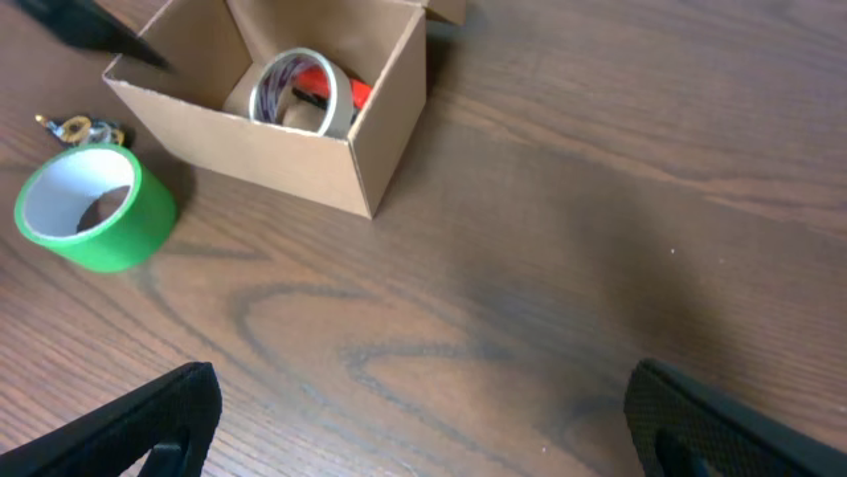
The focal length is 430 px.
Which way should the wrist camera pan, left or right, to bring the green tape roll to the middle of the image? Left
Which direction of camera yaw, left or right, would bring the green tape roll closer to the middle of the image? Left
